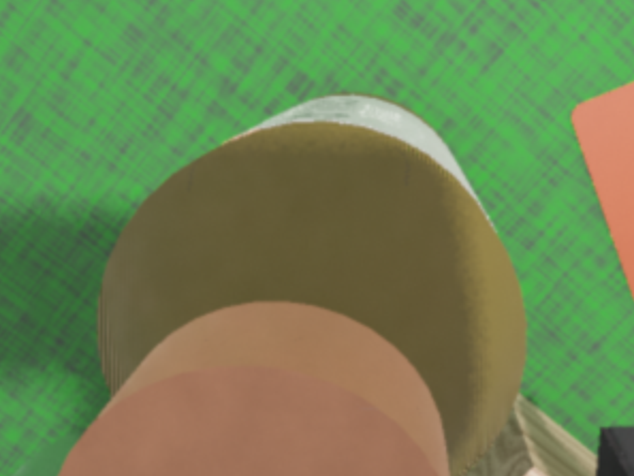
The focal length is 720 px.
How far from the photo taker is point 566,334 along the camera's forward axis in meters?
0.178

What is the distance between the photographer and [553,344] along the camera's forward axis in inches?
7.03

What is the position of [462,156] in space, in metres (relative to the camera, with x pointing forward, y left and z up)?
(0.169, -0.035, 0.020)

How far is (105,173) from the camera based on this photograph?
0.590 ft

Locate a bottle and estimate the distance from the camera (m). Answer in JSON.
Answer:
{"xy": [282, 400], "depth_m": 0.050}

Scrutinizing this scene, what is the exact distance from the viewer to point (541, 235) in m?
0.172

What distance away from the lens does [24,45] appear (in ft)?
0.572

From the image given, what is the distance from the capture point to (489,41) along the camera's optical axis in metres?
0.162

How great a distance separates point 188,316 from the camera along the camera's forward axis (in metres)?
0.067

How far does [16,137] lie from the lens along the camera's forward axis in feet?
0.591
